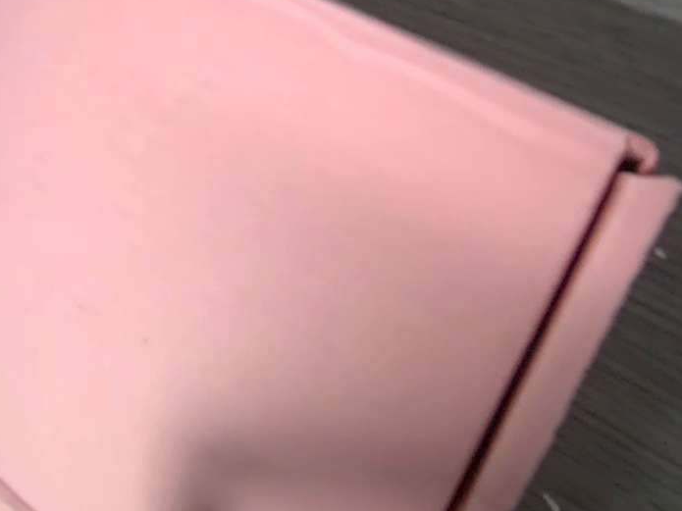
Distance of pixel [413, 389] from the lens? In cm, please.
9.7 centimetres
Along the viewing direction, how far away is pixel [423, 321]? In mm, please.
96 millimetres
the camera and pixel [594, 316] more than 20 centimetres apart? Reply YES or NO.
NO
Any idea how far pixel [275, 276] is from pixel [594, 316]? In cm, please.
4.7 centimetres
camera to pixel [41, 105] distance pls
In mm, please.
118 millimetres
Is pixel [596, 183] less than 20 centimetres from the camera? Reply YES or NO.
YES
